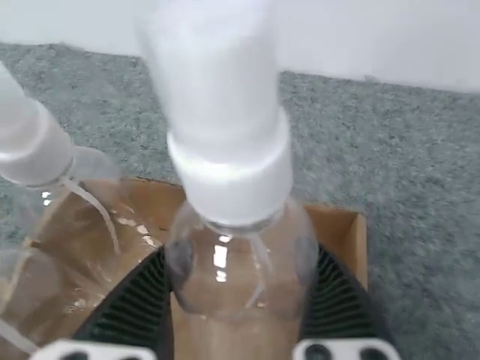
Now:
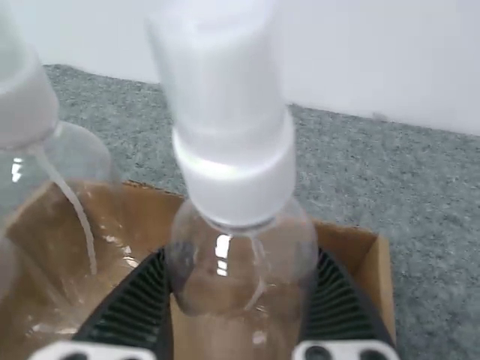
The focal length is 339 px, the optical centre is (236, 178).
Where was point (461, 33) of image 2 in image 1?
out of view
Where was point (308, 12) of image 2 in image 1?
out of view
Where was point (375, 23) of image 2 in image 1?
out of view
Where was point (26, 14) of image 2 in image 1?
out of view
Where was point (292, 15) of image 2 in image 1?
out of view
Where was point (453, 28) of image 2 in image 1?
out of view
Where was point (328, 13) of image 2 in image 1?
out of view
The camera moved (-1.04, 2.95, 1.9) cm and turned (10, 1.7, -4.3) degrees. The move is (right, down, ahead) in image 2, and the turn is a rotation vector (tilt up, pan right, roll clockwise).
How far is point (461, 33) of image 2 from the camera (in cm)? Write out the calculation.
Match in image 1: out of view, so can't triangulate
Estimated depth ~ 23.9 cm
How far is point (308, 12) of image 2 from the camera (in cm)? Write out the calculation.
Match in image 1: out of view, so can't triangulate
Estimated depth ~ 26.3 cm
